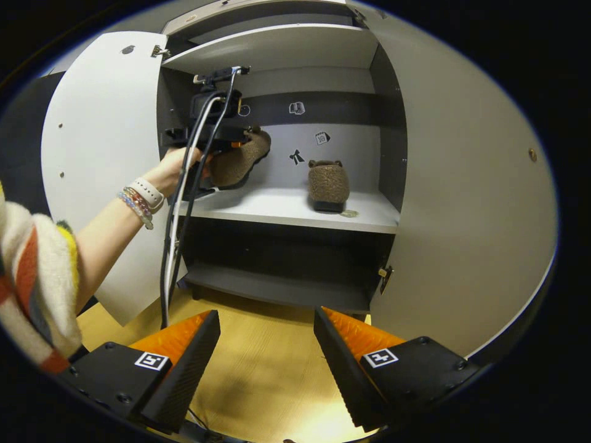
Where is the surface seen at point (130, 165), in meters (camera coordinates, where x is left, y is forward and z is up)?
(0.306, 0.259, 0.126)

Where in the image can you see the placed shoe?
(327, 182)

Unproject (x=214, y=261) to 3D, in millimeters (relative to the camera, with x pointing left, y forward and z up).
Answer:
(217, 491, -125)

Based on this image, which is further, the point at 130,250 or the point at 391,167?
the point at 391,167

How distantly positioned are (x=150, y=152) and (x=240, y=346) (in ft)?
1.746

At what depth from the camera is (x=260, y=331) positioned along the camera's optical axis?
405 millimetres

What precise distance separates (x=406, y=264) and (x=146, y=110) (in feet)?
1.866

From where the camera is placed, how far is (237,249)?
1.828ft

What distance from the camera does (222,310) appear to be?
0.463 metres

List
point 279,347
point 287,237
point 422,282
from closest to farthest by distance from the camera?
point 422,282 < point 279,347 < point 287,237

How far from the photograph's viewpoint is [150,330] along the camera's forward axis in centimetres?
33.9

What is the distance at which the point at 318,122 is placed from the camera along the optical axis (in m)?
0.482

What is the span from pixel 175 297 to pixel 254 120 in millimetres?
664

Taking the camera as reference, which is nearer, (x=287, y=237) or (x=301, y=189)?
(x=301, y=189)

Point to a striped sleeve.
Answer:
(23, 270)

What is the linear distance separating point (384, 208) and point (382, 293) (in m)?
0.185

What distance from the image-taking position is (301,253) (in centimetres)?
54.5

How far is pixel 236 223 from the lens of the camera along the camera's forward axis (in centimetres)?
64.7

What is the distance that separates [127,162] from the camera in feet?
0.824
